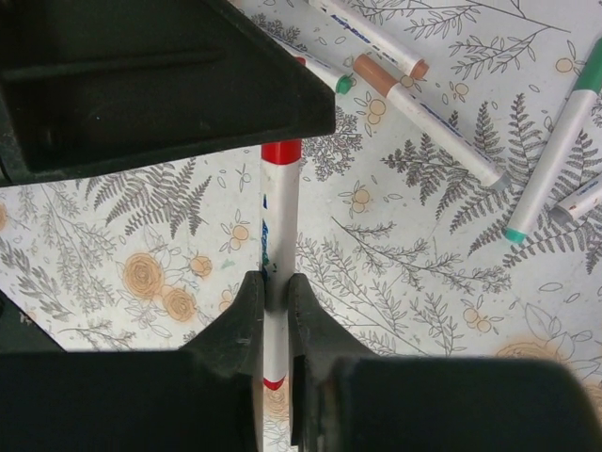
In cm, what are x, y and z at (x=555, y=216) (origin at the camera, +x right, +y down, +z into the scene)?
(15.0, -0.6, 24.7)

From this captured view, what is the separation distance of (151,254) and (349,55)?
0.216 meters

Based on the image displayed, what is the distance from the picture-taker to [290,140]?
0.401 feet

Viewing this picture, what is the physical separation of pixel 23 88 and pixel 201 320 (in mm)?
261

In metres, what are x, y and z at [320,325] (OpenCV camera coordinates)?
(0.004, 0.023, 0.095)

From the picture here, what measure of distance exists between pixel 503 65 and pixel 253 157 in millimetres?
172

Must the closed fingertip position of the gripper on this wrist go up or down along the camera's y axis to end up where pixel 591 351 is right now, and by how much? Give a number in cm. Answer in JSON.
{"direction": "down", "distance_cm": 5.6}

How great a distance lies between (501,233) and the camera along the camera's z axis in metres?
0.261

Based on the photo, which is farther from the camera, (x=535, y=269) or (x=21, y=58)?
(x=535, y=269)

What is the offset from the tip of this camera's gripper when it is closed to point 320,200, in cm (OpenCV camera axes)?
(2.1, -3.8, 14.1)

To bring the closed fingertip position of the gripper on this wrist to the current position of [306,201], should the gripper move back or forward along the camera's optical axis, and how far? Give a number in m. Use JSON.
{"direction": "forward", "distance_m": 0.144}

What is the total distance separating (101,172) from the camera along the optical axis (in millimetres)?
97

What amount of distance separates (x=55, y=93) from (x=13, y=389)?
0.280 ft

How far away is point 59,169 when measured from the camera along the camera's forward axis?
9.2 cm

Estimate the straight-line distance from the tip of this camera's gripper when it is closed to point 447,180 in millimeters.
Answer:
164

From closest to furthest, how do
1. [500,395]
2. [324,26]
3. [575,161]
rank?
1. [500,395]
2. [575,161]
3. [324,26]

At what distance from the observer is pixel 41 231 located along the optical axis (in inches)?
14.26

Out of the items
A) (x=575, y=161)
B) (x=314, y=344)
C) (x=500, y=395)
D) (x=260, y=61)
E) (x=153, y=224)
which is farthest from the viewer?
(x=153, y=224)

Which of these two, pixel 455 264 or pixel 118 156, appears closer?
pixel 118 156

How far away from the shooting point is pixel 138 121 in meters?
0.102

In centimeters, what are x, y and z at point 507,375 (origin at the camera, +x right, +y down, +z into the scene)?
(1.7, 1.2, 3.4)

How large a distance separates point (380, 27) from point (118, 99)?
0.220 m

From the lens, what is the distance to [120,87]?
9.8cm

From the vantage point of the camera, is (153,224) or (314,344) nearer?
(314,344)

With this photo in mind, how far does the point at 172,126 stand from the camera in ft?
0.342

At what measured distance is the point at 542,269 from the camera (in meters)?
0.256

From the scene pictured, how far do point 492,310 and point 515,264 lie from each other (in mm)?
33
